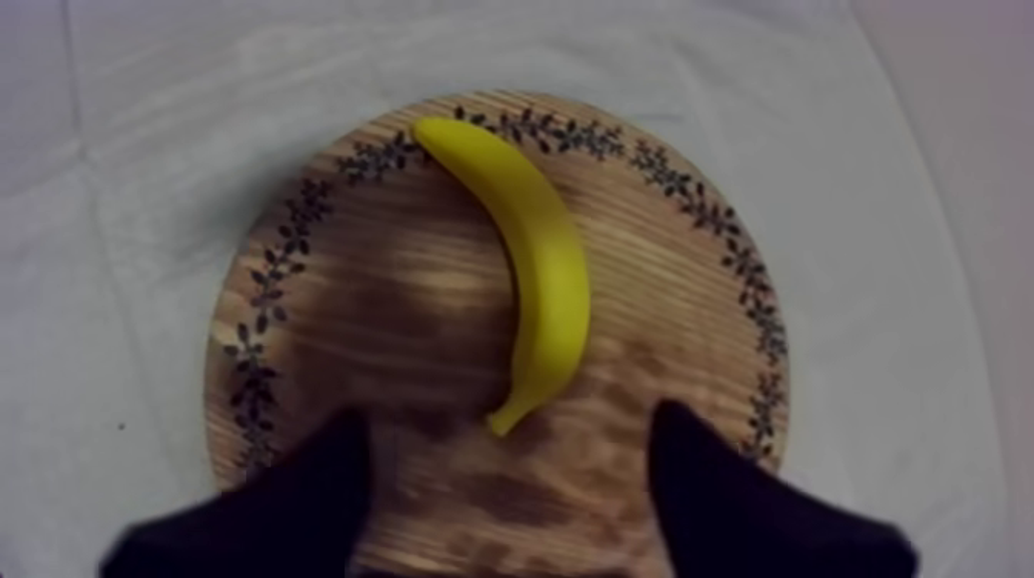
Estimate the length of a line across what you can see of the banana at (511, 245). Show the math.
Real span ≈ 12.6 cm
Endpoints: (482, 128), (551, 398)
Span in pixels = sqrt((551 - 482)^2 + (398 - 128)^2) = 279 px
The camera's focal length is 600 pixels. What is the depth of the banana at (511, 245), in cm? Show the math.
Distance from the camera = focal length * real span / span in pixels = 600 * 12.6 / 279 = 27.1 cm
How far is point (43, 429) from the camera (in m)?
0.22
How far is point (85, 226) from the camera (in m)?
0.23
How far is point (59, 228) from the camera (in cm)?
22.9
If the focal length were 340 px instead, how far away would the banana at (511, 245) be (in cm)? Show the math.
Distance from the camera = focal length * real span / span in pixels = 340 * 12.6 / 279 = 15.4 cm
